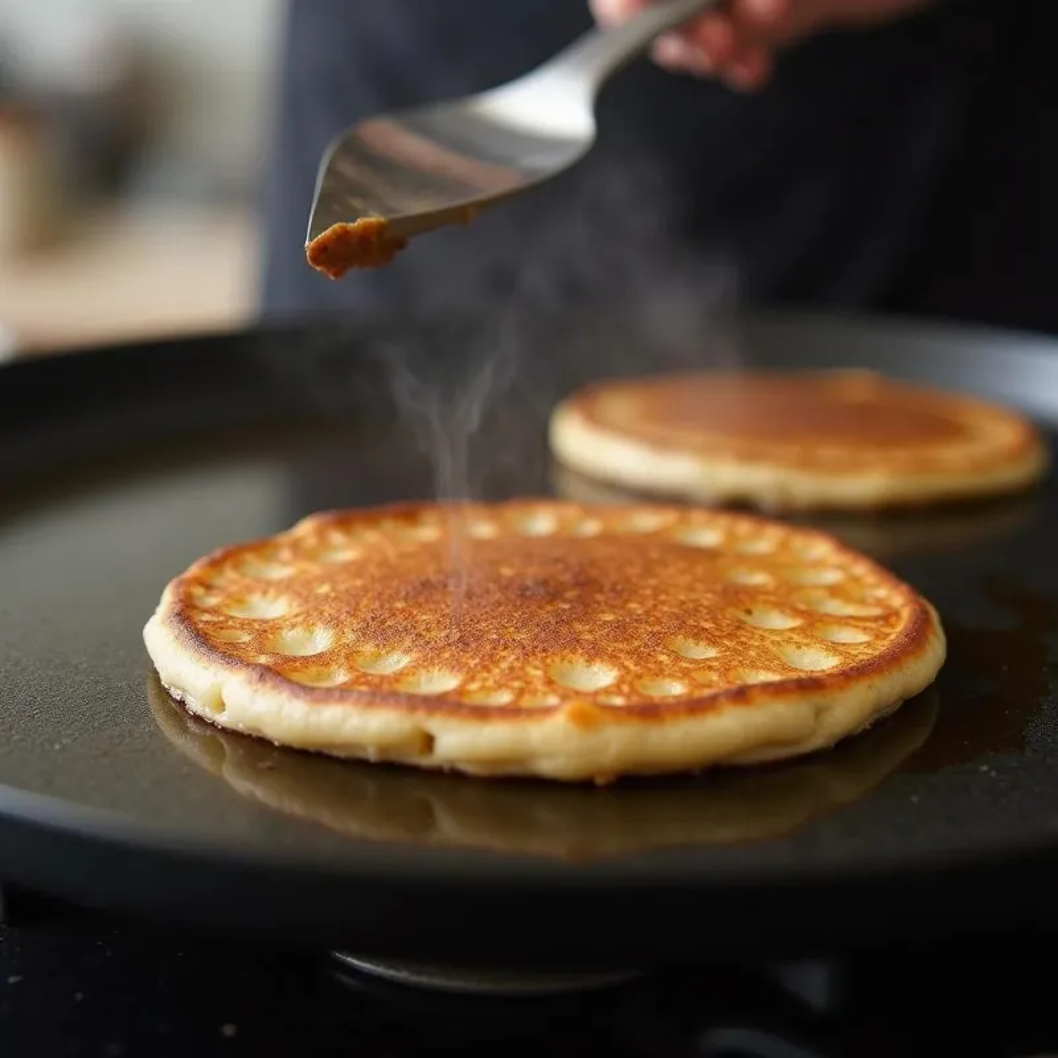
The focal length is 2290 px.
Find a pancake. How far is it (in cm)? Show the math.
Pixel: (541, 639)
Opposite edges: (144, 632), (938, 646)
Size in pixels = sqrt((938 - 144)^2 + (646 - 632)^2) = 794 px
Real size ≈ 12.3 cm
Depth = focal length * real size / size in pixels = 2290 * 12.3 / 794 = 35.5 cm
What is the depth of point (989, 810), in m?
0.326
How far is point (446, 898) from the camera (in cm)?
28.4
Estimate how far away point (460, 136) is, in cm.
44.6
